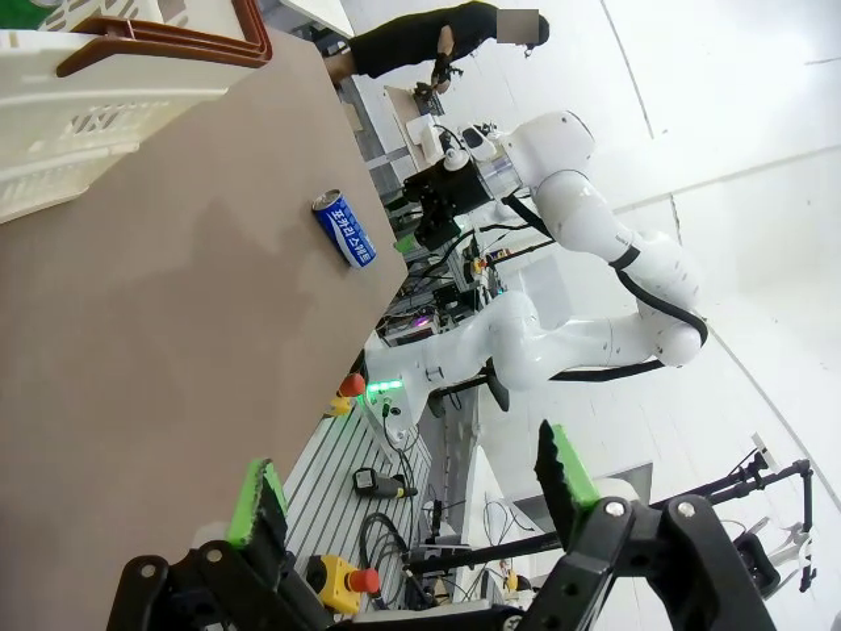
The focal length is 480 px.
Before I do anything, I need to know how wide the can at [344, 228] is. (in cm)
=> Best guess: 5.6 centimetres.
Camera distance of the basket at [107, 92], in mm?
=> Its depth is about 164 millimetres.
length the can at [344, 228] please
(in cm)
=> I'd guess 14.2 centimetres.
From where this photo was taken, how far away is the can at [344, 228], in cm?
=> Roughly 74.8 centimetres from the viewpoint.
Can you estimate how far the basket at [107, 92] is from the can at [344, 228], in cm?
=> ~58.6 centimetres
